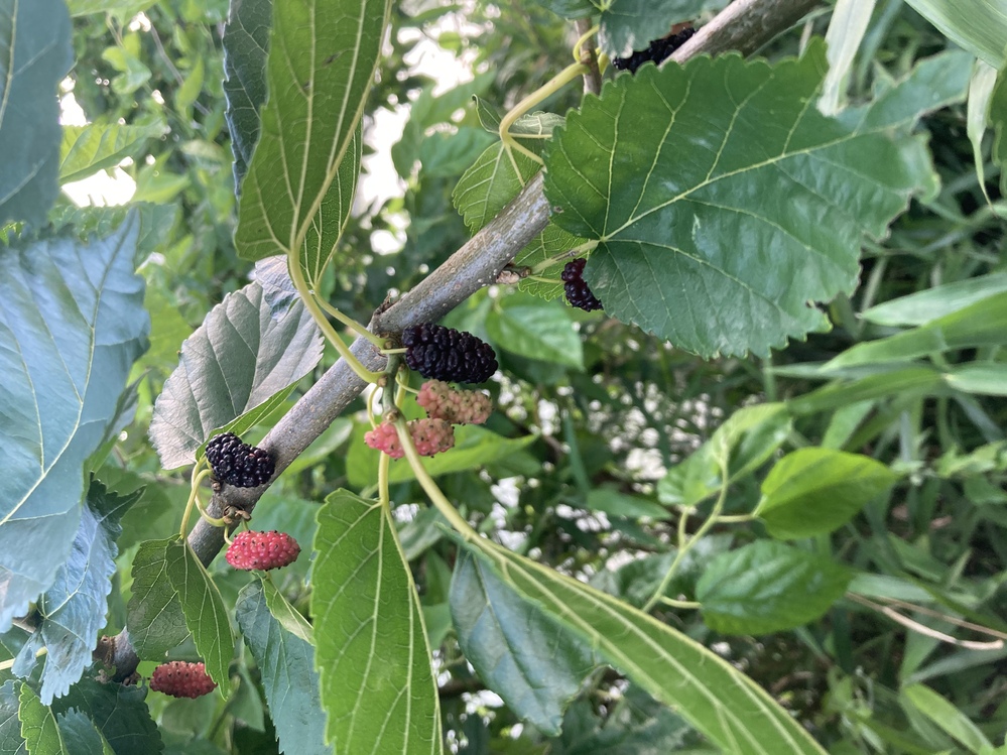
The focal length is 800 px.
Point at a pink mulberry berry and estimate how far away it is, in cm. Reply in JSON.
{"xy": [419, 433], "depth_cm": 19.5}
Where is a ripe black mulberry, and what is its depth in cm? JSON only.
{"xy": [448, 354], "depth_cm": 18.9}
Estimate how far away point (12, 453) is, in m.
0.160
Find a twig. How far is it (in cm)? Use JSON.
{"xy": [589, 59], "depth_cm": 18.5}
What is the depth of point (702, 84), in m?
0.153
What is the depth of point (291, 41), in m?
0.145
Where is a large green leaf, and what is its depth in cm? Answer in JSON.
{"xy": [736, 192], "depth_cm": 16.5}
